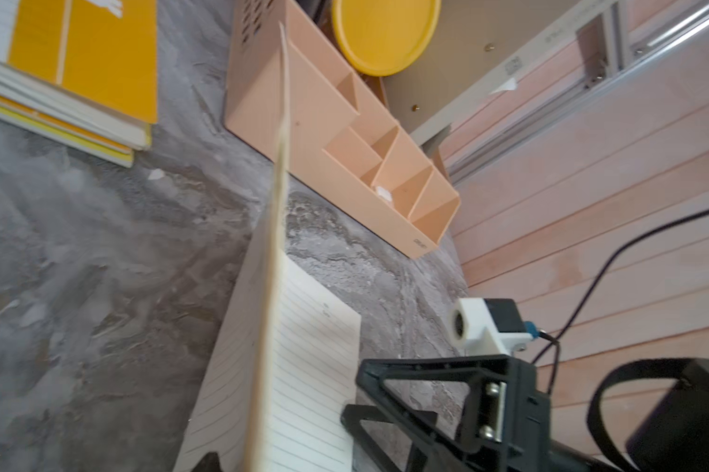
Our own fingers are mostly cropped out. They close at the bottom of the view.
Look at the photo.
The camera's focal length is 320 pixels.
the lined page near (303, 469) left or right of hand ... Left.
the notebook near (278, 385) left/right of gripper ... Left.
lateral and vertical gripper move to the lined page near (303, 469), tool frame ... Left: 1.5 cm, down: 11.4 cm.
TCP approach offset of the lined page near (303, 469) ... 7.4 cm.
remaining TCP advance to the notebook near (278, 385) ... 10.6 cm.
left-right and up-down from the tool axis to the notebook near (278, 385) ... Left: 3.3 cm, down: 7.5 cm.
